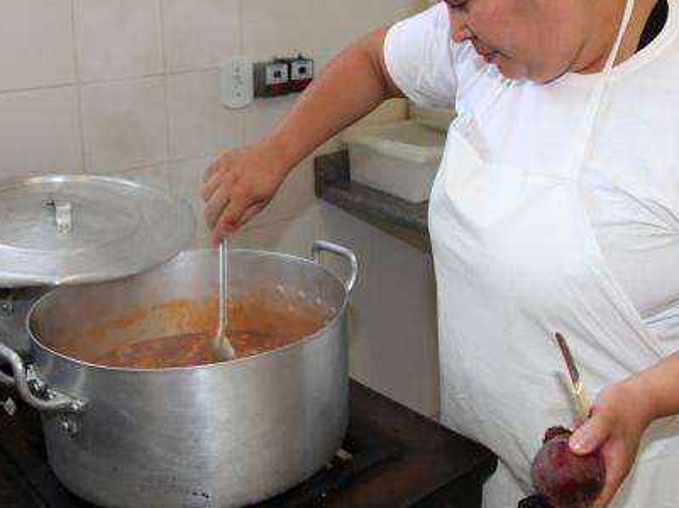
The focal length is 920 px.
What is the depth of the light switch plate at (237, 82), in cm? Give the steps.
Endpoints: (237, 56), (237, 108)
Real size ≈ 10.1 cm
Size in pixels = 108 − 56 = 52 px
Distance = focal length × real size / size in pixels = 920 × 10.1 / 52 = 178.7 cm
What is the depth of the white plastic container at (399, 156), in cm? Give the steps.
Endpoints: (341, 139), (445, 139)
Real size ≈ 21.9 cm
Size in pixels = 445 − 341 = 104 px
Distance = focal length × real size / size in pixels = 920 × 21.9 / 104 = 193.7 cm
